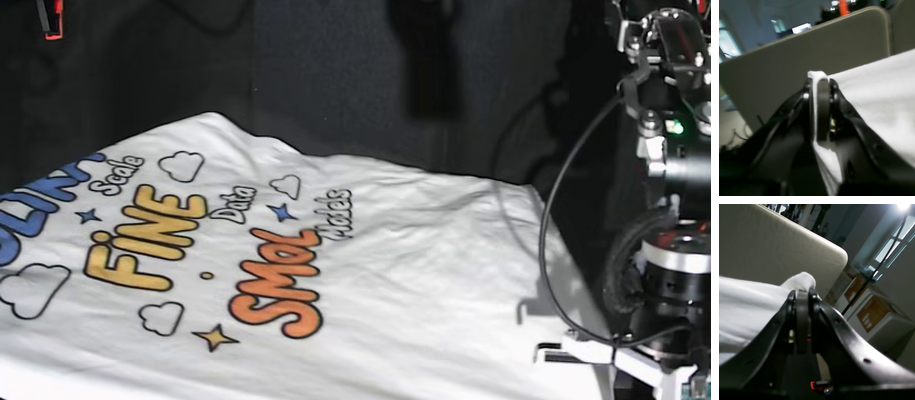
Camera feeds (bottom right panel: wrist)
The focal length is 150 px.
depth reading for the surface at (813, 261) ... 68.9 centimetres.
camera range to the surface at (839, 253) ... 70.2 centimetres.
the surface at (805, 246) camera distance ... 65.3 centimetres.
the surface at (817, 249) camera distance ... 67.1 centimetres.
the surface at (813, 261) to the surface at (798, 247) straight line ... 8.9 centimetres.
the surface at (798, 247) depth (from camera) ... 64.7 centimetres.
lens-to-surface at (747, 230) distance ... 57.3 centimetres.
